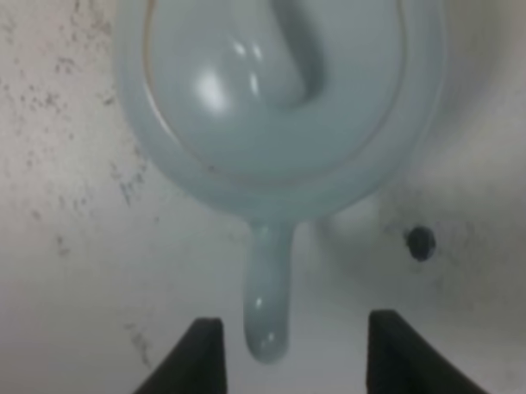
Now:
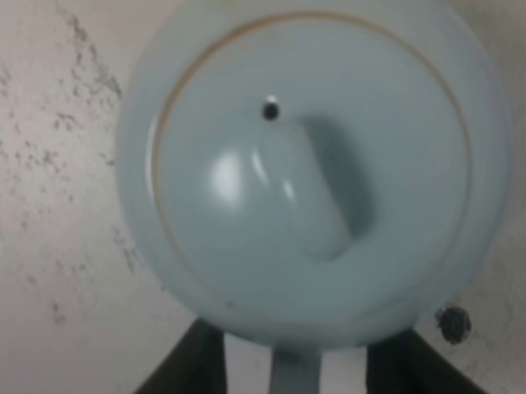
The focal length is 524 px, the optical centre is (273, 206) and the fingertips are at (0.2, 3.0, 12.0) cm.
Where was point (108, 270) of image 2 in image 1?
[107, 203]
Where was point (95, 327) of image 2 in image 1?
[96, 257]
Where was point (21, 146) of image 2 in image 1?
[25, 89]
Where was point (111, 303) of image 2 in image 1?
[110, 234]
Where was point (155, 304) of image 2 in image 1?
[150, 234]
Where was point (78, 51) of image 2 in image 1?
out of view
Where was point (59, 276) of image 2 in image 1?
[63, 210]
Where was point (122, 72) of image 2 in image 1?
[113, 11]
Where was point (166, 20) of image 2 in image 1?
out of view
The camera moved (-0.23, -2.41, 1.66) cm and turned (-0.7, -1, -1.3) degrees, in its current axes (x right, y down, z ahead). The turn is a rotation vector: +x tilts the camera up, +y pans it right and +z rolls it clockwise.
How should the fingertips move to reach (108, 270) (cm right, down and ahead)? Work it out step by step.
Same point in image 1: (107, 203)
Lens distortion: small
Without the rotation = (107, 203) rotated by (0.7, 1, 1.3) degrees = (117, 193)
Parallax in y = 193 - 270 = -77 px
Pixels from centre = 193 - 206 = -13 px
Depth = (focal length * move down - pixels from centre * move ahead) / parallax = (524 * (-2.41) - (-13) * 1.66) / (-77) = (-1262.84 - (-21.58)) / (-77) = -1241.26 / (-77) = 16.1 cm
Right of the camera = (x - centre x) * depth / focal length = (108 - 273) * 16.1 / 524 = -5.1 cm
Down from the camera = (y - centre y) * depth / focal length = (270 - 206) * 16.1 / 524 = 2.0 cm
Offset = (right, down, depth) - fingertips = (-5.1, 2.0, 16.1) - (0.2, 3.0, 12.0) = (-5.3, -1.0, 4.1) cm
Would closing now pinch that exact spot? no
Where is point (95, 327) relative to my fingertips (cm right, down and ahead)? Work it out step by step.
Same point in image 1: (96, 257)
Lens distortion: small
Without the rotation = (96, 257) rotated by (0.7, 1, 1.3) degrees = (105, 246)
Parallax in y = 246 - 327 = -81 px
Pixels from centre = 246 - 206 = 40 px
Depth = (focal length * move down - pixels from centre * move ahead) / parallax = (524 * (-2.41) - 40 * 1.66) / (-81) = (-1262.84 - 66.4) / (-81) = -1329.24 / (-81) = 16.4 cm
Right of the camera = (x - centre x) * depth / focal length = (95 - 273) * 16.4 / 524 = -5.6 cm
Down from the camera = (y - centre y) * depth / focal length = (327 - 206) * 16.4 / 524 = 3.8 cm
Offset = (right, down, depth) - fingertips = (-5.6, 3.8, 16.4) - (0.2, 3.0, 12.0) = (-5.8, 0.8, 4.4) cm
Would closing now pinch that exact spot? no
